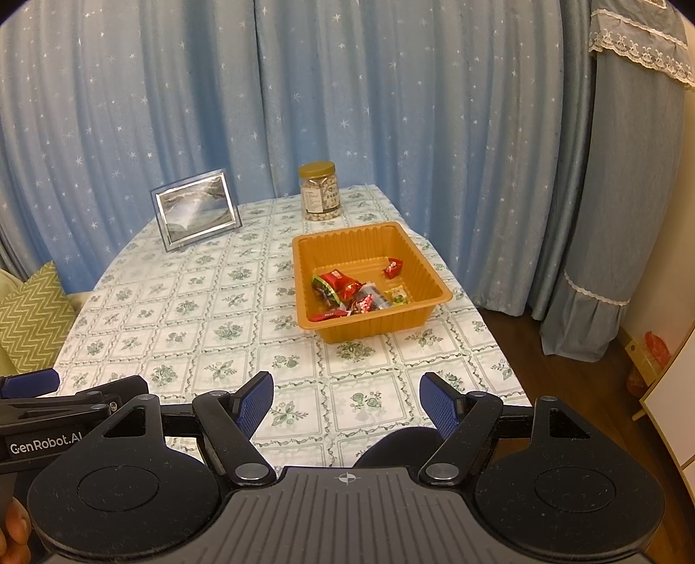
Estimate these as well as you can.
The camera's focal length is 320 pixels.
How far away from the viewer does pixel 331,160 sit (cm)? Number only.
100.9
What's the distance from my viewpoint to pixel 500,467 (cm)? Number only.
5.5
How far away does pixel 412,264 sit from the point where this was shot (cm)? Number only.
55.5
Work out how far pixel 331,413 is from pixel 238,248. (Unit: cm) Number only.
51.3
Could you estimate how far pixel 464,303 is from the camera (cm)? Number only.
52.4
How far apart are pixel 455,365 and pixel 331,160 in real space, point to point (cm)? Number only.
83.1
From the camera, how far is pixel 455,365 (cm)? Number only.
42.2
